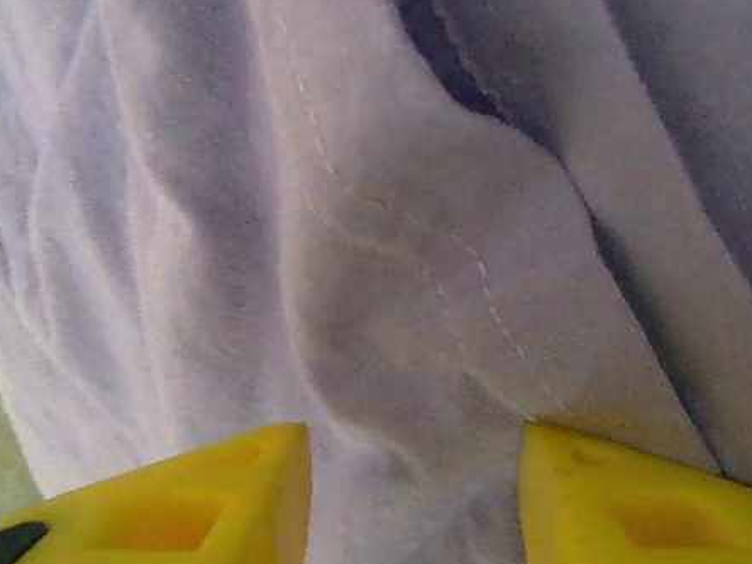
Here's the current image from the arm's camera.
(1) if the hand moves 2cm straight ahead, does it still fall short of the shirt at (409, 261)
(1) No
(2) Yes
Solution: (1)
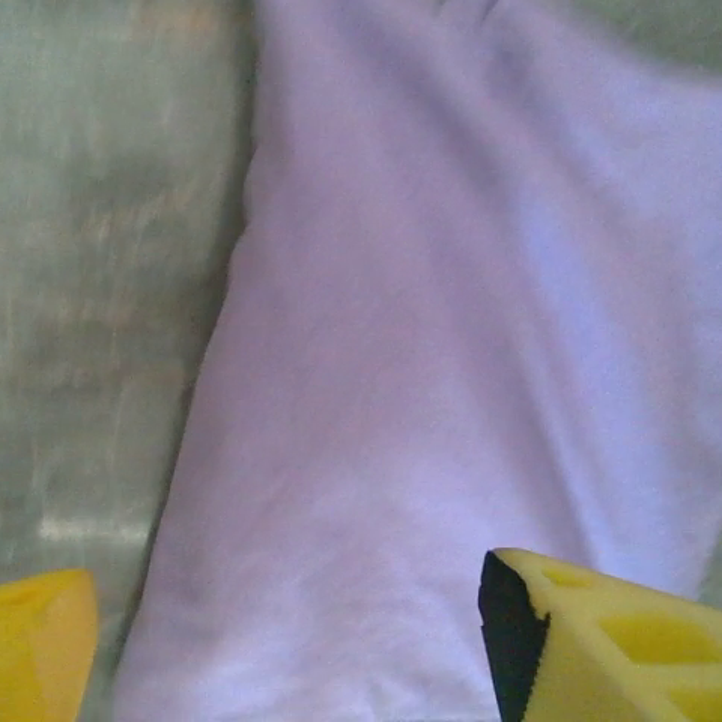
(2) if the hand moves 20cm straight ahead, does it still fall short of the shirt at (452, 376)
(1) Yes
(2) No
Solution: (2)
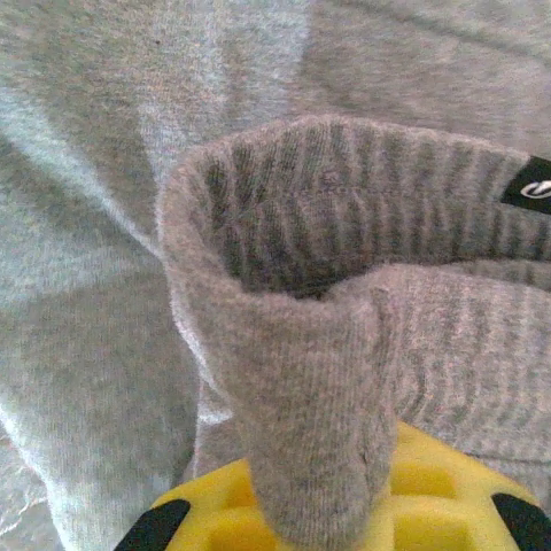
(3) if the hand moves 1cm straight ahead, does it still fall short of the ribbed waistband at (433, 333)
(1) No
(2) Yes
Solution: (2)
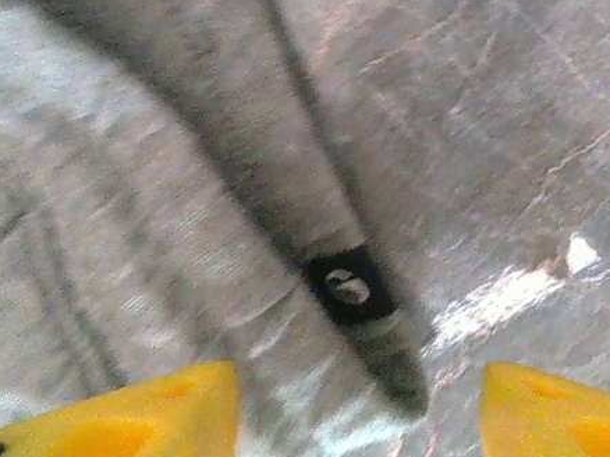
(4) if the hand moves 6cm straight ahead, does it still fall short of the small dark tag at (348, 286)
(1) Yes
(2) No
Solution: (2)
